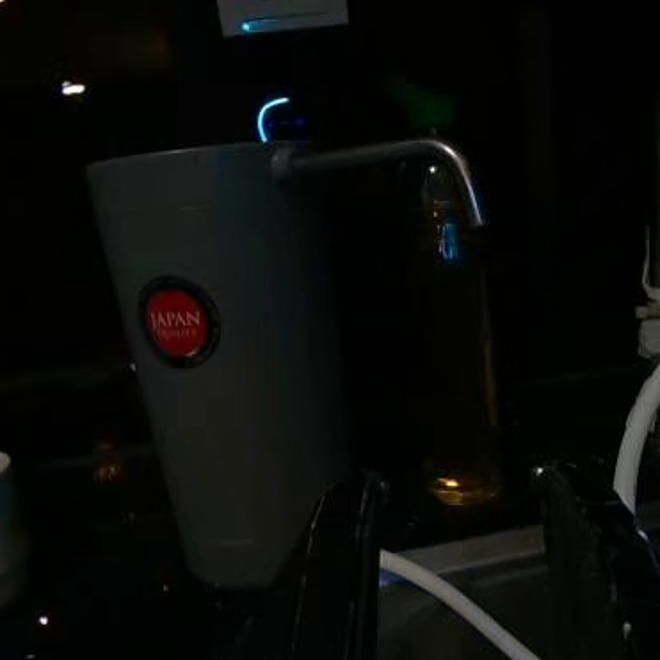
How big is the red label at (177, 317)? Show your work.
Physical span ≈ 3.5 cm
Edge pixels: (177, 289), (177, 358)
Span in the image = 358 - 289 = 69 px
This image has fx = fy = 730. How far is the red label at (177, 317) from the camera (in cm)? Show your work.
Depth = focal length · physical span / span in the image = 730 · 3.5 / 69 = 37.0 cm
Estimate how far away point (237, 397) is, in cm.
37.9
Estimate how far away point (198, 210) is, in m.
0.351
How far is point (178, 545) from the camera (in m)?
0.479
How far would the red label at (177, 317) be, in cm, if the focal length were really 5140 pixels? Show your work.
Depth = focal length · physical span / span in the image = 5140 · 3.5 / 69 = 260.7 cm
